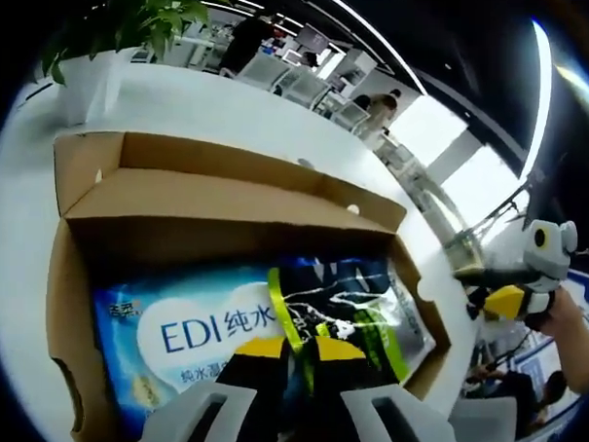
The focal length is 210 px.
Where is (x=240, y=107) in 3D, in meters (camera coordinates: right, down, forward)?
(-0.144, -0.307, 0.482)

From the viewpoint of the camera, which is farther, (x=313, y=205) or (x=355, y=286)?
(x=313, y=205)

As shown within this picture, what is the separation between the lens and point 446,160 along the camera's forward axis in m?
3.501

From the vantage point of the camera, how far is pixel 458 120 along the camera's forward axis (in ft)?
10.337

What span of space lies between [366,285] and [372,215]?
0.117m

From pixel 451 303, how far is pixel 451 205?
13.638 feet

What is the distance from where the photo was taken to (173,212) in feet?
0.302

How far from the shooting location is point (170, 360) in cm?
8.1

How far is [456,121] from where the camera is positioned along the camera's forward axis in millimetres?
3193

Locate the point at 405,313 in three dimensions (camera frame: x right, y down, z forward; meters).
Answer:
(0.112, 0.091, 0.171)

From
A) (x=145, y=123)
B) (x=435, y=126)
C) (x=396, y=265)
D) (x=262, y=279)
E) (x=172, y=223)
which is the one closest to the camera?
(x=172, y=223)

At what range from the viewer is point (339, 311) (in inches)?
5.52

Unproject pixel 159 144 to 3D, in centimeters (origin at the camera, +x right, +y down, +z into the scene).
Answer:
(-14.9, -8.8, 18.1)

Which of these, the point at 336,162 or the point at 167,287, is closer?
the point at 167,287

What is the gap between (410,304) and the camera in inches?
7.25

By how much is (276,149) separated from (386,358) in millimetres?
401

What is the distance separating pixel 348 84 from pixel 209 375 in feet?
12.637

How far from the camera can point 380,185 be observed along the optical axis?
2.220ft

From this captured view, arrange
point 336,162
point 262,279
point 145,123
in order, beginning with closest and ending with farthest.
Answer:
point 262,279, point 145,123, point 336,162

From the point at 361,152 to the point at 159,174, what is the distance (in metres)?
0.871

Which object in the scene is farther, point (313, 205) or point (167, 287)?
point (313, 205)

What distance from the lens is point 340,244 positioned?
18.1 cm

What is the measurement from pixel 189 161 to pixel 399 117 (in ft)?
18.221
